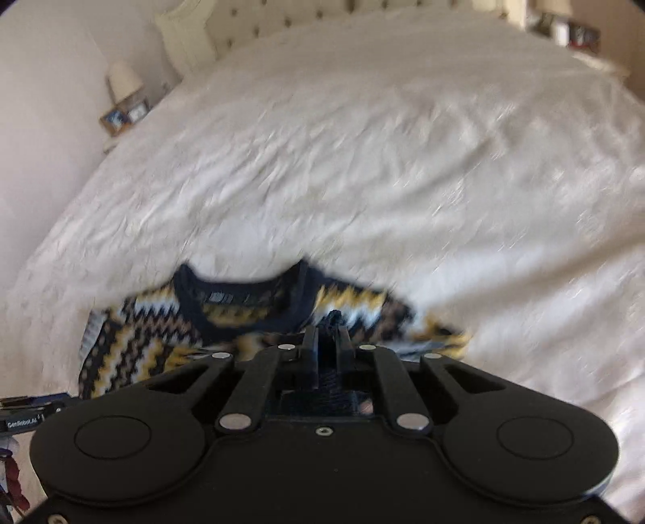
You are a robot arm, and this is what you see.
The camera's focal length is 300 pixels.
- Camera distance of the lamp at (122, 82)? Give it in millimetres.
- 1225 mm from the camera.
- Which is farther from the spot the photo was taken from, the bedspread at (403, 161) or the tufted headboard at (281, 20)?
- That's the tufted headboard.
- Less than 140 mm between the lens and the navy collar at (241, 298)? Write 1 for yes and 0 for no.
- 0
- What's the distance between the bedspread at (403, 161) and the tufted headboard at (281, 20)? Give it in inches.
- About 50 in apart.
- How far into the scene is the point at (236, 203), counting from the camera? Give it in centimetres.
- Its depth is about 43 cm.
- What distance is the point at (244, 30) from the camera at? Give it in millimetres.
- It's roughly 1121 mm from the lens.
